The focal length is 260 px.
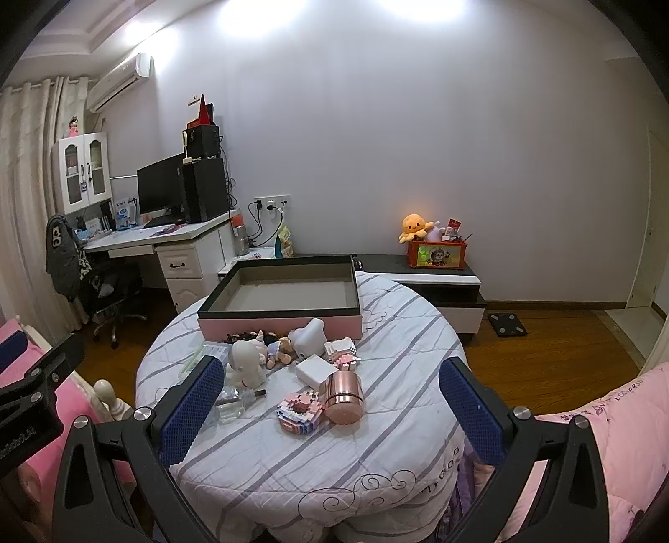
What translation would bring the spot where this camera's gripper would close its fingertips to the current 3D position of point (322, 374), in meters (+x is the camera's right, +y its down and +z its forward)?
(-0.011, 0.079, 0.199)

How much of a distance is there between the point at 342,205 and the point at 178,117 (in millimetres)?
1405

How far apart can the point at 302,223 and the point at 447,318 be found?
1047 millimetres

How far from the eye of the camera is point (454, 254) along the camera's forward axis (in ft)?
4.350

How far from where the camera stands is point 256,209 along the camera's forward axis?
159.2 cm

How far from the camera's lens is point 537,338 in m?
1.301

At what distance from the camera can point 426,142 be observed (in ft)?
4.136

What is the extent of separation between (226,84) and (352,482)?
6.453 ft

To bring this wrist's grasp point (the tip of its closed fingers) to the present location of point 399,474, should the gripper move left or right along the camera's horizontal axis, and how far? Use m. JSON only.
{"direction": "right", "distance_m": 0.072}

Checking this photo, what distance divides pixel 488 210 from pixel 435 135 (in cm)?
58.0

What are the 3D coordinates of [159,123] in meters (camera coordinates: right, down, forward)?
(-1.307, -1.261, 1.361)

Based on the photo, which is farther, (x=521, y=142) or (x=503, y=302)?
(x=503, y=302)

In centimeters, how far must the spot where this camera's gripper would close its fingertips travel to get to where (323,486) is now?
17.8

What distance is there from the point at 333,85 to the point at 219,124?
785mm

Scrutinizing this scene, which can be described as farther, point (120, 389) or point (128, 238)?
point (128, 238)

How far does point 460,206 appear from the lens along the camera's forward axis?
1400 millimetres

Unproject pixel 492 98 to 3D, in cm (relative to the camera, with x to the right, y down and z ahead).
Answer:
(100.9, -116.4, 103.0)

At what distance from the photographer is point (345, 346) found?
369 mm

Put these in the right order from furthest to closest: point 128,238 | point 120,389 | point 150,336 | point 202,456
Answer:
point 150,336
point 128,238
point 120,389
point 202,456

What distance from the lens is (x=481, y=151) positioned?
1.214 meters

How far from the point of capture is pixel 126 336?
1.516 metres

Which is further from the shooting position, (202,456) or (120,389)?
(120,389)

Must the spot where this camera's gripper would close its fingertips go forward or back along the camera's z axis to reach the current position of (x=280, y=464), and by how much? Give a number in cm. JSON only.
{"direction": "forward", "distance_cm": 9.4}

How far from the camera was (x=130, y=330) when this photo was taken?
1594 mm

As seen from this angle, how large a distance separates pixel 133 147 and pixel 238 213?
4.176ft

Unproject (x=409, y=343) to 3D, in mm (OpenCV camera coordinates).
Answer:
(129, 92, 394)

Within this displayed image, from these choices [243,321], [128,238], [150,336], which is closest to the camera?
[243,321]
